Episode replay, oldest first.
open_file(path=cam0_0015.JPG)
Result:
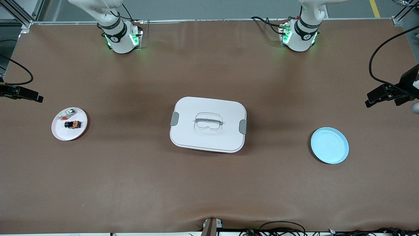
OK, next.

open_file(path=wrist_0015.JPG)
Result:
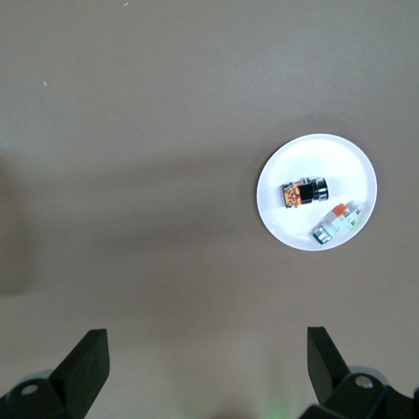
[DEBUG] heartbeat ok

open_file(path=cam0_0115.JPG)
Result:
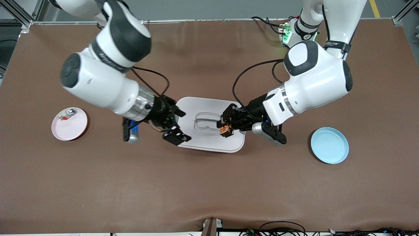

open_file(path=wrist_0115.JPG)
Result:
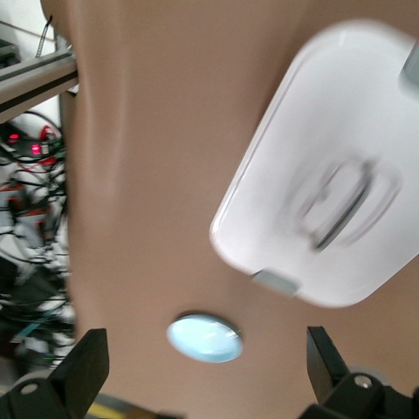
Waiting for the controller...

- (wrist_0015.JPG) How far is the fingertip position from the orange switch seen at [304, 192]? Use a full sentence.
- The separation between the fingertips and the orange switch seen at [304, 192] measures 379 millimetres.
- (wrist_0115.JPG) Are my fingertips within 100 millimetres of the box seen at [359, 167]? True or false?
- False
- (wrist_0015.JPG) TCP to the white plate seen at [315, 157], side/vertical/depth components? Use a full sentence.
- To touch the white plate seen at [315, 157], the robot must shift its gripper 146 millimetres right, 100 millimetres up and 366 millimetres forward.
